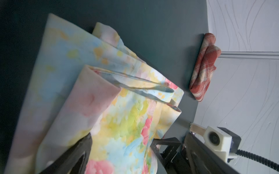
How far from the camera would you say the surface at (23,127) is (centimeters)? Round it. 6 centimeters or so.
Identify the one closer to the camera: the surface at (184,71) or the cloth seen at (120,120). The closer one is the cloth seen at (120,120).
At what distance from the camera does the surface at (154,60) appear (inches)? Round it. Close to 6 inches.
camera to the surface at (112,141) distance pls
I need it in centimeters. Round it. The camera is 11 centimeters from the surface at (112,141).
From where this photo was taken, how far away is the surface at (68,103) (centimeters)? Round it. The surface at (68,103) sits about 7 centimeters away.
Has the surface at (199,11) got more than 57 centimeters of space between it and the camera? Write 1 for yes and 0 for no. 0
